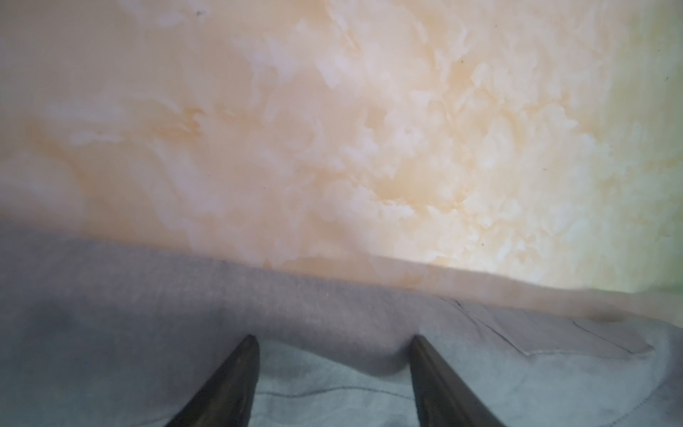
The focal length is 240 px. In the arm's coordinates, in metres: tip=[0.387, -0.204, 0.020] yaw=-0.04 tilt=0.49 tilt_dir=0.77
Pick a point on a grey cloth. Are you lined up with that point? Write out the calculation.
Grey cloth: at (122, 322)
Going straight down, the gripper lands at: (319, 331)
Offset right in the picture ≈ -0.067 m
Offset up in the picture ≈ 0.021 m
Picture right, in the arm's axes = (cos(yaw), sin(yaw)) = (cos(-0.04), sin(-0.04)) = (0.999, -0.040)
Picture up, in the arm's axes = (-sin(yaw), cos(yaw)) = (0.040, 0.999)
Move = offset right × picture right + offset up × picture up = -0.067 × (0.999, -0.040) + 0.021 × (0.040, 0.999) = (-0.066, 0.024) m
Target = tip + move = (0.387, -0.204) + (-0.066, 0.024) = (0.321, -0.180) m
Length of the move = √((-0.066)² + 0.024²) = 0.070 m
Lined up (within 0.02 m)? 0.070 ≥ 0.02, so no
